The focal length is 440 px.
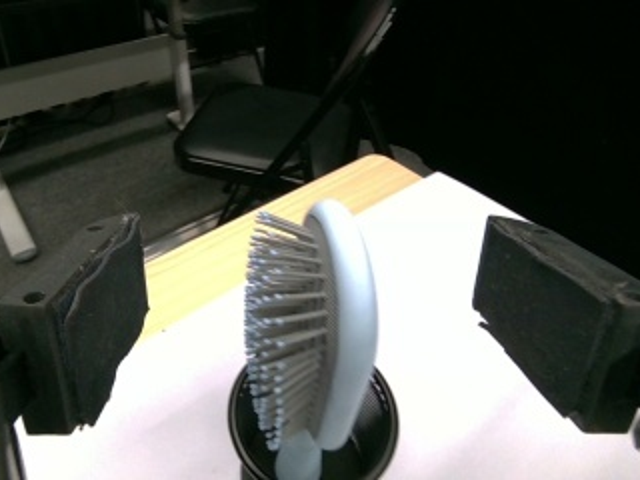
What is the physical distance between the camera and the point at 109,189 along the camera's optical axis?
147.8cm

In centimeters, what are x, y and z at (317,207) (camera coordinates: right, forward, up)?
(-0.1, 15.1, 1.1)

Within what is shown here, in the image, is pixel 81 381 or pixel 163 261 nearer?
pixel 81 381

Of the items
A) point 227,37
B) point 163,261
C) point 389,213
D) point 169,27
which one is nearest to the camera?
point 163,261

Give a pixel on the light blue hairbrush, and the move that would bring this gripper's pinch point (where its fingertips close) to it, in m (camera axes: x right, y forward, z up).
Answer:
[331, 331], offset (0.003, 0.024, -0.026)

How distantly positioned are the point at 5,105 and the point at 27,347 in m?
1.591

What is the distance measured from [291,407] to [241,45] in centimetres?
243.8

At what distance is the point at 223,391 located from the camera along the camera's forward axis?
33.2 cm

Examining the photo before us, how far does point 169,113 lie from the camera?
1.881 meters

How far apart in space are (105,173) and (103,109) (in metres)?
0.498

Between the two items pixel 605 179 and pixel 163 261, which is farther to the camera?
pixel 605 179

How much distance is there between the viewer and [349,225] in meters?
0.141

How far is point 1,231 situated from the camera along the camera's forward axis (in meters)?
1.271

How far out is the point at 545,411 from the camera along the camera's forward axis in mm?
350

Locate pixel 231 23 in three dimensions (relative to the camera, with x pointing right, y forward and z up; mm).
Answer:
(-370, 1765, 898)

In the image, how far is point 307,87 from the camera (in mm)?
1369

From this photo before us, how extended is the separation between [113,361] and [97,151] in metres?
1.797

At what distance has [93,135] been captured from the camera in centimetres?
171.1
